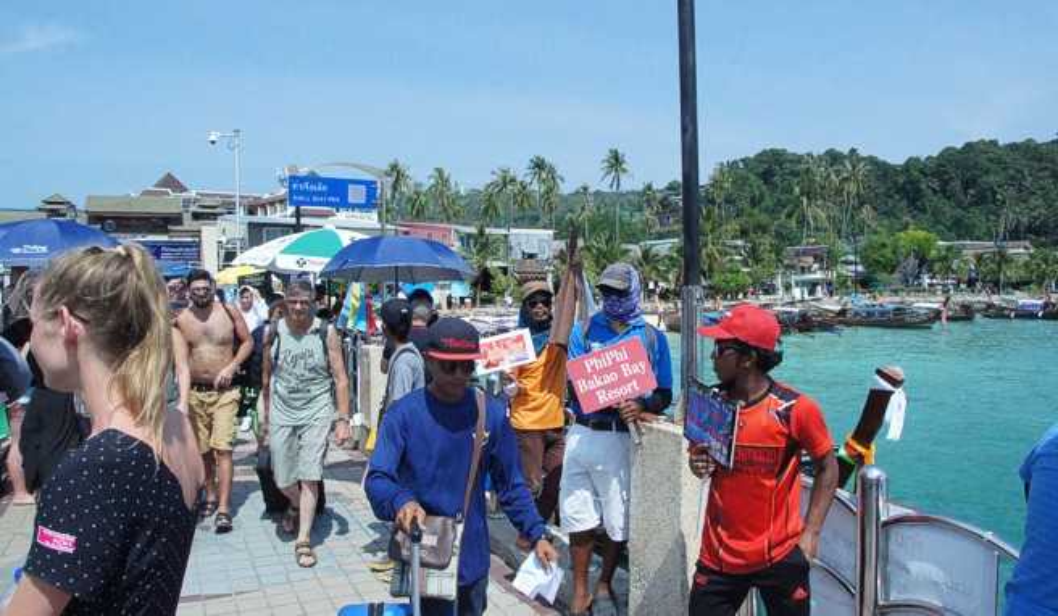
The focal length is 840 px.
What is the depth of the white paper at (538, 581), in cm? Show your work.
Endpoints: (517, 569), (559, 589)
Real span ≈ 18.6 cm
Span in pixels = √((559 - 517)² + (589 - 569)²) = 47 px
Distance from the camera = focal length · real span / span in pixels = 840 · 18.6 / 47 = 332.4 cm
